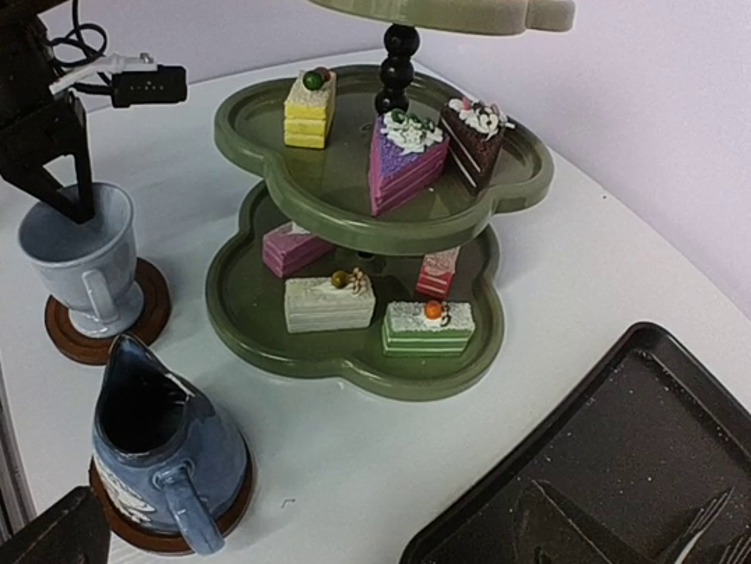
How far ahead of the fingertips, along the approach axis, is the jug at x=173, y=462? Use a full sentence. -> The approach-axis offset between the TCP and the jug at x=173, y=462 is 9.2 centimetres.
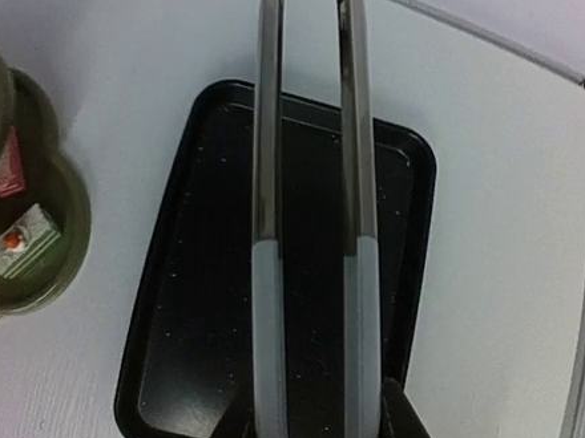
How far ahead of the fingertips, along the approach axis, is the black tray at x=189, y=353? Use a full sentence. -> The approach-axis offset between the TCP and the black tray at x=189, y=353 is 19.3 centimetres.
